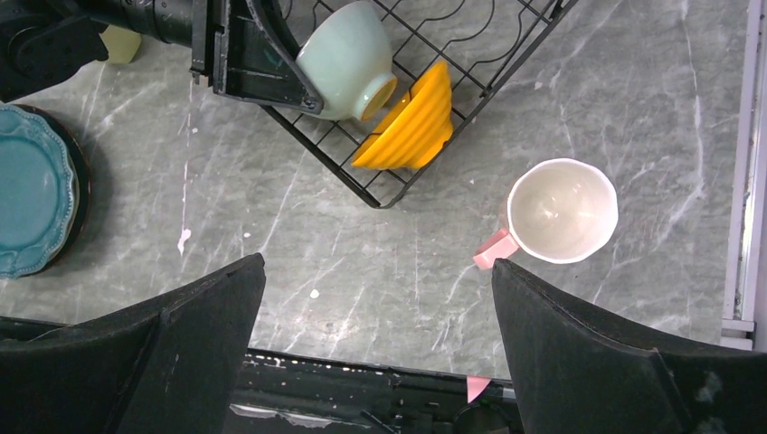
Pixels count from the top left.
If you swept your gaze across the photo from one side edge to the other, which edge, left or right, should you start from to reach the pink mug as late as possible?
A. right
B. left
B

If the left and right halves of the photo were swapped, would the teal plate seen at (35, 169) end up in the right half?
A. no
B. yes
B

